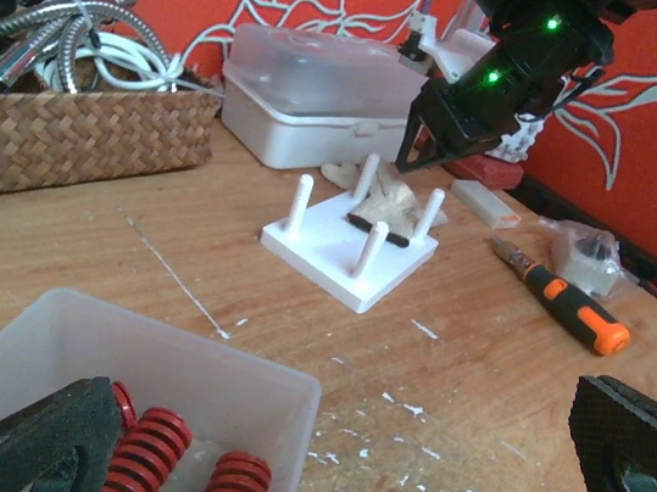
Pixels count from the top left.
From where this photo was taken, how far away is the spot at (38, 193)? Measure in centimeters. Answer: 40.6 centimeters
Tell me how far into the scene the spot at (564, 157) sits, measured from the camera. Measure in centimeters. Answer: 75.6 centimeters
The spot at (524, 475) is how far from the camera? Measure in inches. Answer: 12.5 inches
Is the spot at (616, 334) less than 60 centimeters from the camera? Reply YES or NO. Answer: YES
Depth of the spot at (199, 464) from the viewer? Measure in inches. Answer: 10.3 inches
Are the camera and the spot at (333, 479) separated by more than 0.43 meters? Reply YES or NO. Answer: NO
